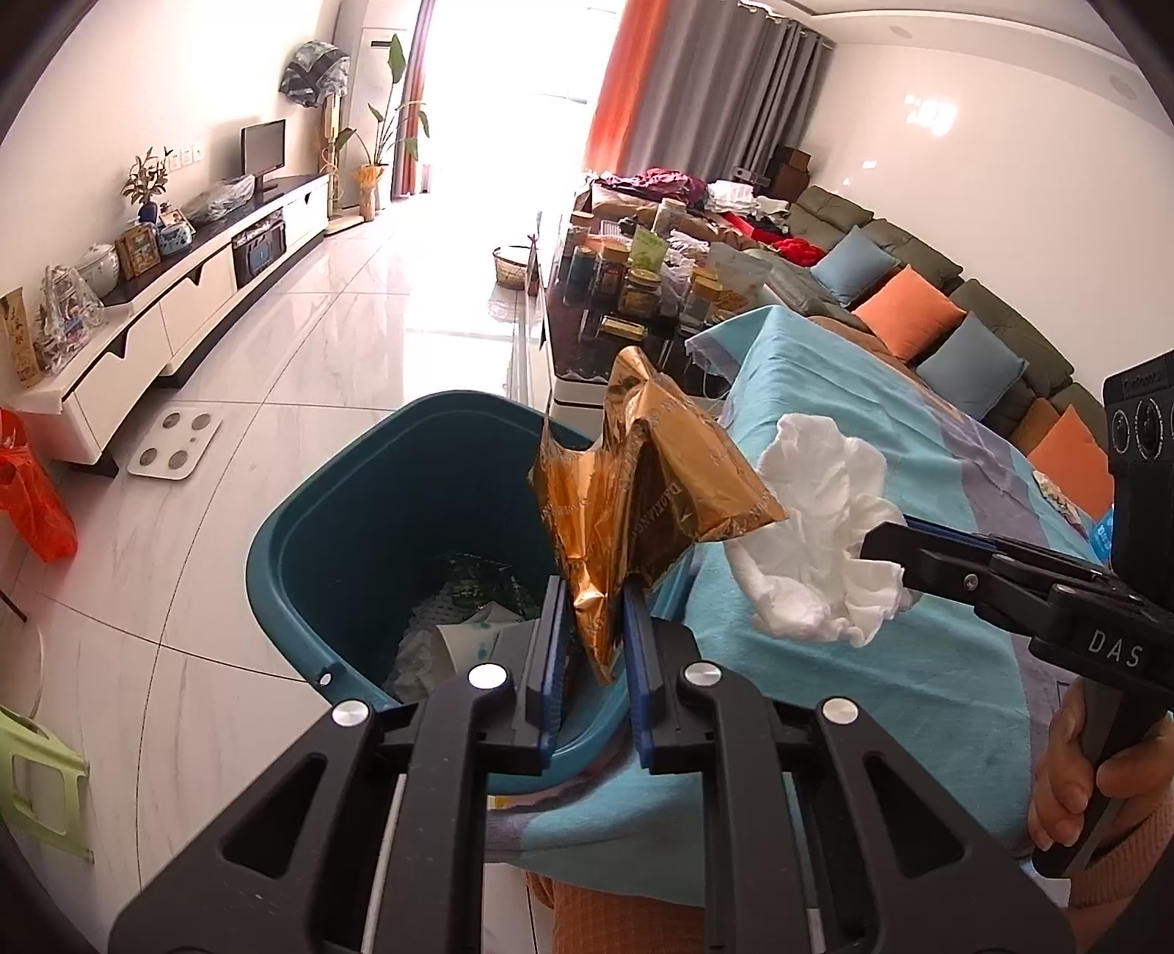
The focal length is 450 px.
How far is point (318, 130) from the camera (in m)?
1.799
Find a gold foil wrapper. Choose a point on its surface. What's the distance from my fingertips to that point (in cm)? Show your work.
Where the fingertips would meet: at (592, 591), depth ≈ 13.1 cm
Gold foil wrapper: at (662, 485), depth ≈ 10.9 cm
Forward = object depth - fingertip depth = 10.9 - 13.1 = -2.2 cm
Right of the fingertips ≈ 1.7 cm
Down from the fingertips ≈ -3.2 cm
Straight-line distance = sqrt(forward^2 + right^2 + down^2) = sqrt((-2.2)^2 + 1.7^2 + (-3.2)^2) = 4.2 cm
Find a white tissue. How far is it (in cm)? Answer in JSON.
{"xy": [813, 461], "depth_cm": 13.4}
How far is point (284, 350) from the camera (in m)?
1.277
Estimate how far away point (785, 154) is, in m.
2.610
